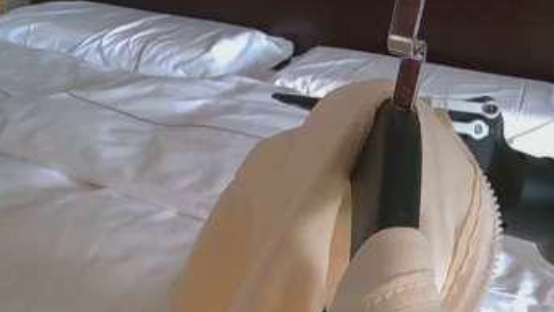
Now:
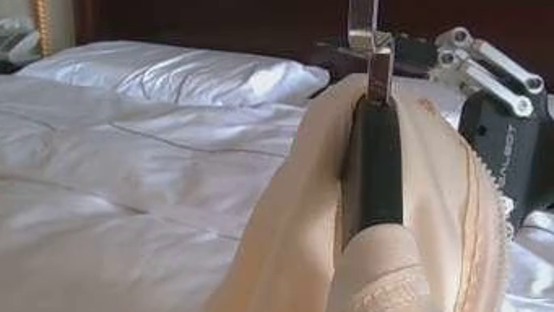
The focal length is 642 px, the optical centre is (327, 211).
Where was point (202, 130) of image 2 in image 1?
[162, 103]
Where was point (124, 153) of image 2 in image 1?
[81, 125]
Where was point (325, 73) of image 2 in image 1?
[290, 45]
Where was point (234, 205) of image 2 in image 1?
[194, 183]
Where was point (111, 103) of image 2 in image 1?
[68, 68]
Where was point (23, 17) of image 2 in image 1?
out of view
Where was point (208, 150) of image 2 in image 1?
[168, 124]
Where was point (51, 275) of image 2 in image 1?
[4, 252]
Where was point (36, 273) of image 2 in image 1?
out of view
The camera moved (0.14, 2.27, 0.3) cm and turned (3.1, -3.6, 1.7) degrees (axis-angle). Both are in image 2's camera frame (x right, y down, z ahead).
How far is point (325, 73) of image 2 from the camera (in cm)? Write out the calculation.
Match in image 1: (290, 45)
Lens distortion: small
Without the rotation = (290, 45) rotated by (-3.1, 3.6, -1.7) degrees = (326, 82)
Disparity in y = 82 - 73 = 9 px, too small to triangulate
Depth by eye ≈ 189.9 cm
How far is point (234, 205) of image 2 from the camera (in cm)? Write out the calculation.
Match in image 1: (194, 183)
Lens distortion: small
Without the rotation = (194, 183) rotated by (-3.1, 3.6, -1.7) degrees = (235, 221)
Disparity in y = 221 - 205 = 16 px
Pixels from centre = 221 - 211 = 10 px
Depth = (focal length × move down - pixels from centre × move ahead) / disparity = (642 × 2.27 - 10 × 0.3) / 16 = (1457.34 - 3) / 16 = 1454.34 / 16 = 90.9 cm
